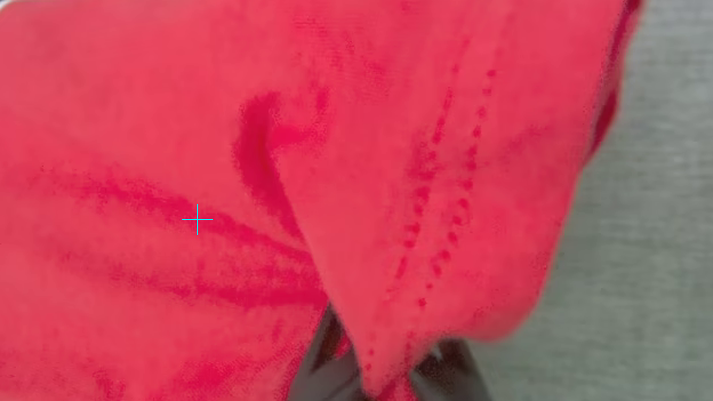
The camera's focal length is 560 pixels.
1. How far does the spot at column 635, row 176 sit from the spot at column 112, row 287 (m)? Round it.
0.13
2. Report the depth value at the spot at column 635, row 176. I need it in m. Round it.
0.11
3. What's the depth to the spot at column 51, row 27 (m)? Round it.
0.15
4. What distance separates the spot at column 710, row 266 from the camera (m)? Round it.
0.10
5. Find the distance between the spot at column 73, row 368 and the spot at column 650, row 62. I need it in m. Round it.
0.16
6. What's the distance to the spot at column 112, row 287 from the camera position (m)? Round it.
0.15
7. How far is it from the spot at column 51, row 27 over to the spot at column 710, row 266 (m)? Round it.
0.16
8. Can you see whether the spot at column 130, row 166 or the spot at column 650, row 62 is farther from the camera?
spot at column 130, row 166
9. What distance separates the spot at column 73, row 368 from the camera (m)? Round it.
0.15
